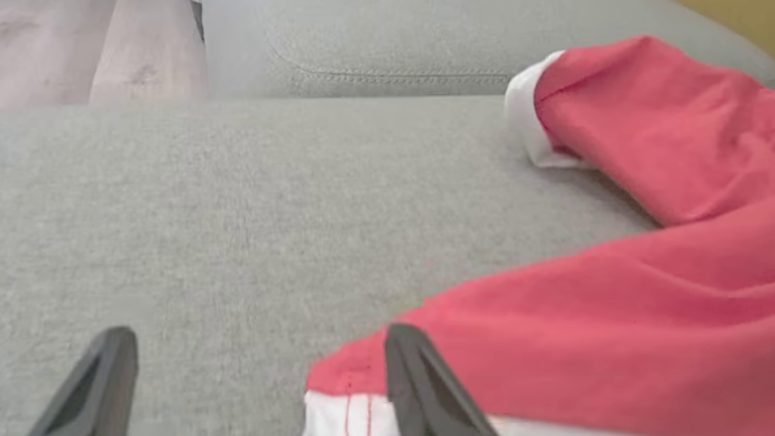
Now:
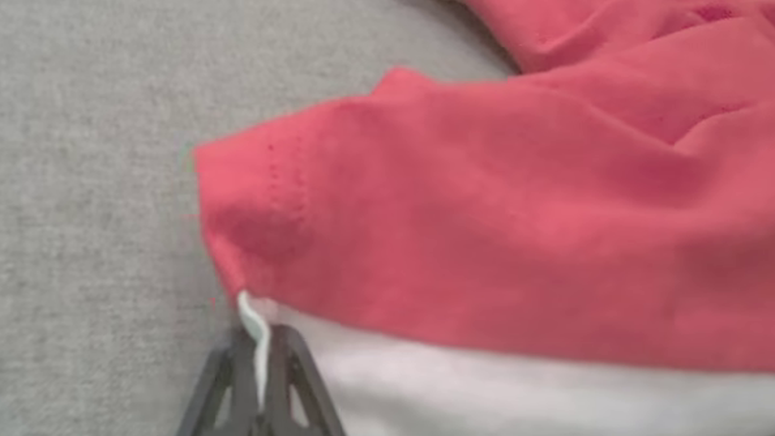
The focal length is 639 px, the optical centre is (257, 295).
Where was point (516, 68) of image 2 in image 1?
[660, 228]
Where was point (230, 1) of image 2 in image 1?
[412, 207]
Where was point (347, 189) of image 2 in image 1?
[547, 381]
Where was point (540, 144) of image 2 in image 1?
[698, 326]
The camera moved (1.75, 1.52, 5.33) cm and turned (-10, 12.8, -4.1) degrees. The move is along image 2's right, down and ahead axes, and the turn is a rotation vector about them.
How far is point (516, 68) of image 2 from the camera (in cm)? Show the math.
Same point in image 1: (660, 228)
Lens distortion: small
Without the rotation = (660, 228) rotated by (10, -12.8, 4.1) degrees = (498, 147)
Parallax in y = 147 - 68 = 79 px
Pixels from centre = 147 - 295 = -148 px
Depth = (focal length · move down - pixels from centre · move ahead) / parallax = (639 · 1.52 - (-148) · 5.33) / 79 = (971.28 - (-788.84)) / 79 = 1760.12 / 79 = 22.3 cm
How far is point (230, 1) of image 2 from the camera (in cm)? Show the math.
Same point in image 1: (412, 207)
Lens distortion: small
Without the rotation = (412, 207) rotated by (10, -12.8, 4.1) degrees = (279, 100)
Parallax in y = 100 - 1 = 99 px
Pixels from centre = 100 - 295 = -195 px
Depth = (focal length · move down - pixels from centre · move ahead) / parallax = (639 · 1.52 - (-195) · 5.33) / 99 = (971.28 - (-1039.35)) / 99 = 2010.63 / 99 = 20.3 cm
